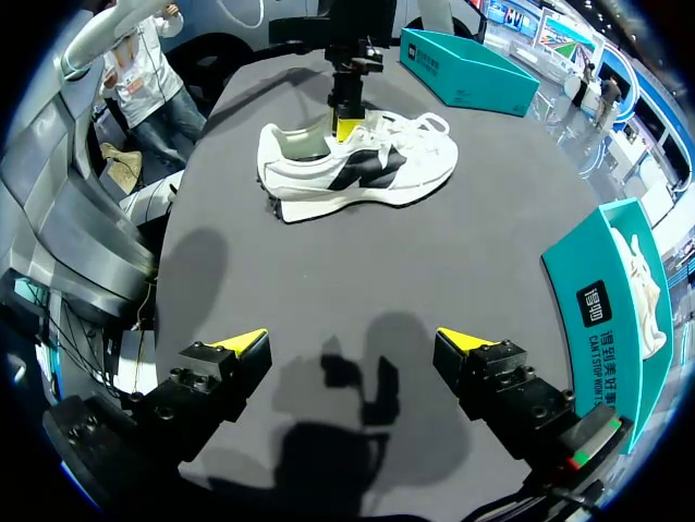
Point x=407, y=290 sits 26.6cm from the camera.
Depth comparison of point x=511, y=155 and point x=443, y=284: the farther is point x=511, y=155.
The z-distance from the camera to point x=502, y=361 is 6.1cm.
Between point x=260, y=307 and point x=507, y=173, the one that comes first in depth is point x=260, y=307.
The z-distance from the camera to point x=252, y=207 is 32.6cm.
